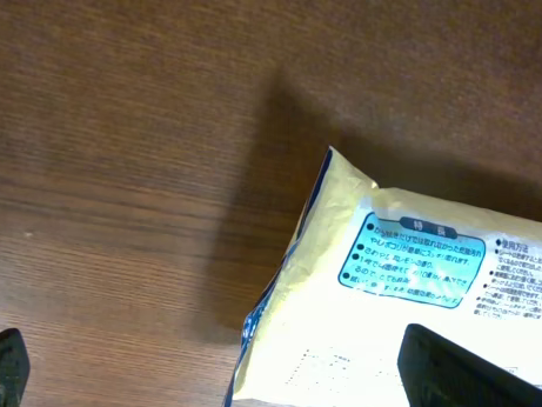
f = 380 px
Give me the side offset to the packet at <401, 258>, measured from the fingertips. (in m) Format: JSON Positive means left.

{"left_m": -0.079}

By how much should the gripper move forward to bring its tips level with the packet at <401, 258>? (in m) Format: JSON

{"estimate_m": 0.065}

